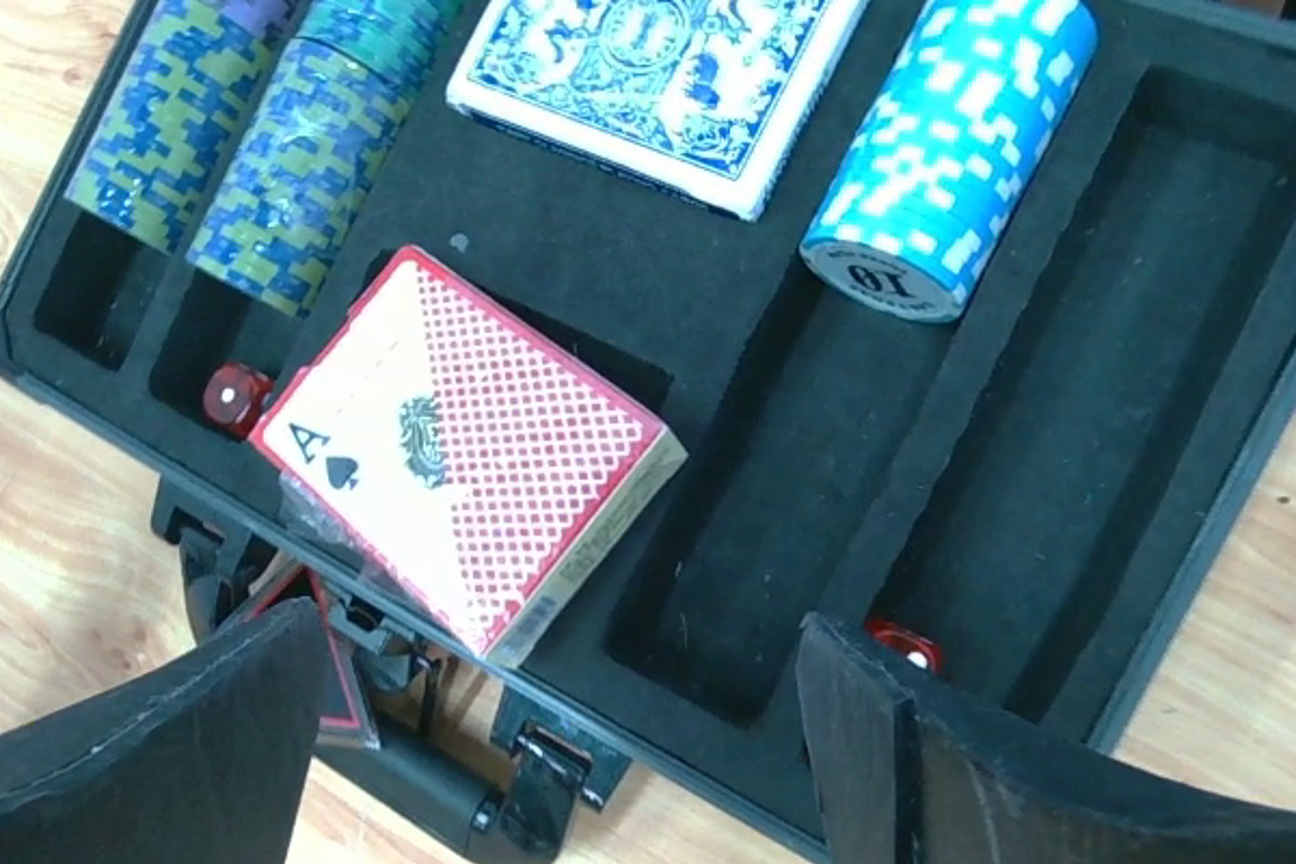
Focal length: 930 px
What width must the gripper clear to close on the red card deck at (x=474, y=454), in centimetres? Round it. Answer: Just about 6 cm.
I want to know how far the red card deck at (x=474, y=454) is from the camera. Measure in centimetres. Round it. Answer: 21 cm, roughly.
